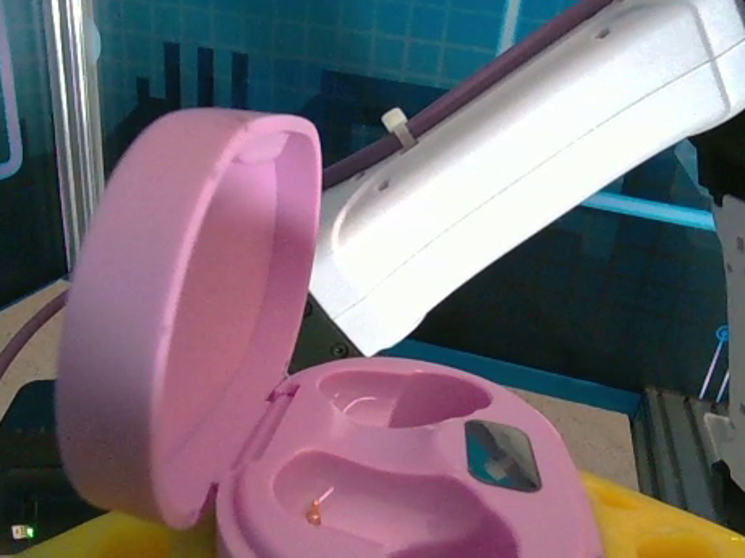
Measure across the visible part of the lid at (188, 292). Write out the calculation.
Actual size ≈ 3.7 cm
Edges: (133, 513), (233, 113)
Apparent size = √((233 - 133)² + (513 - 113)²) = 412 px
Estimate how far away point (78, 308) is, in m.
0.048
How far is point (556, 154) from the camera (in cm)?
22.6
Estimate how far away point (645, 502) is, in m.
0.074
